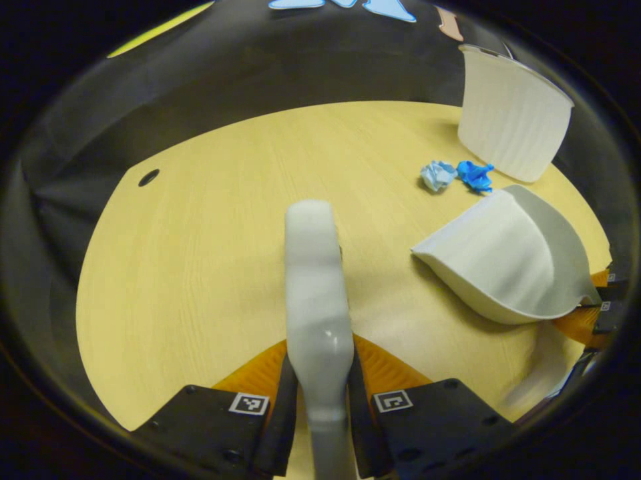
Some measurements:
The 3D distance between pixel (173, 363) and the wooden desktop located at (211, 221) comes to 0.187m.
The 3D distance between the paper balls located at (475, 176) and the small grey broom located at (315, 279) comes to 0.267m.
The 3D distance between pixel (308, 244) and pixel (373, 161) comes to 0.206m.
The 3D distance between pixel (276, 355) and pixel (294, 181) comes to 0.220m.
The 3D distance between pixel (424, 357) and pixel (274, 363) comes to 0.118m.
